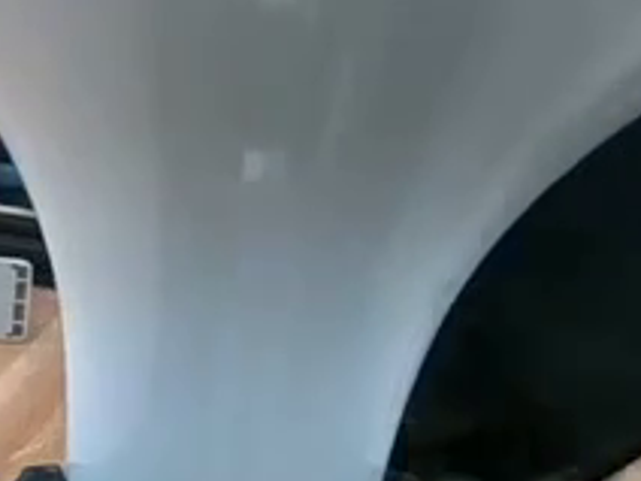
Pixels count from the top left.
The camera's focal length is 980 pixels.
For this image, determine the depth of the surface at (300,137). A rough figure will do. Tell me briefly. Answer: Approximately 3 in.
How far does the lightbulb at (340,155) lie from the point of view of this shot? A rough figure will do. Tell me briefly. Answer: Somewhere near 3 in.
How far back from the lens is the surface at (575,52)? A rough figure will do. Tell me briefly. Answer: Approximately 3 in.
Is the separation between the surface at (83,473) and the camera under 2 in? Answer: No.
